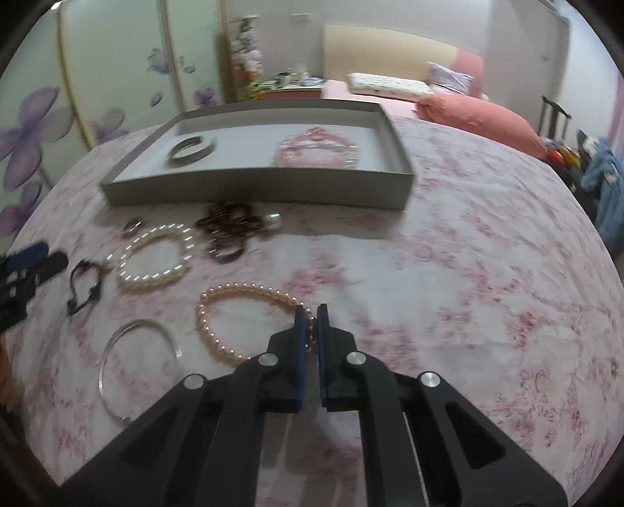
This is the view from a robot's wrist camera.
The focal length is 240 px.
### Estimate the distance that separates the pink floral cloth located at (488, 273) and the spot at pixel (464, 79).
[a] 1492mm
[b] 2297mm
[b] 2297mm

### distance camera the grey tray located at (257, 191)
[a] 95mm
[b] 181mm
[c] 50mm
[d] 26mm
[b] 181mm

### How far back is the spot at pixel (422, 194) relative to the pink floral cloth located at (488, 273), as seen by the camera?
[a] 14mm
[b] 28mm
[c] 57mm
[c] 57mm

